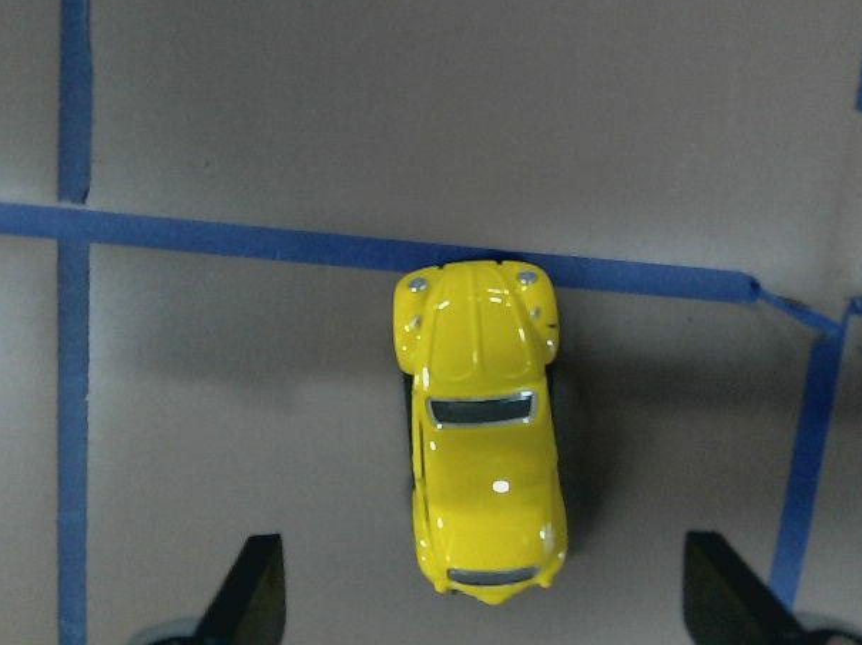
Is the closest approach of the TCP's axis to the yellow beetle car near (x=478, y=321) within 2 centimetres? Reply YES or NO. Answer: NO
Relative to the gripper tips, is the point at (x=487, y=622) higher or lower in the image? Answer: lower
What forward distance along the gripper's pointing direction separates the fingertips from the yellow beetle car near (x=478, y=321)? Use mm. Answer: 31 millimetres
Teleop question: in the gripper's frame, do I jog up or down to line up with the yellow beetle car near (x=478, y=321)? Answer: up
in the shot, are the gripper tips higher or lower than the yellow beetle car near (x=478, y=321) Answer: lower
